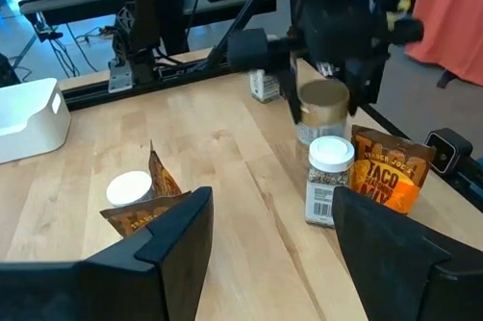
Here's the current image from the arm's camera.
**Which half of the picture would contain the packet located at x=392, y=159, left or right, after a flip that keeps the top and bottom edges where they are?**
left

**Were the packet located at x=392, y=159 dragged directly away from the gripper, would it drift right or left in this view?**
right

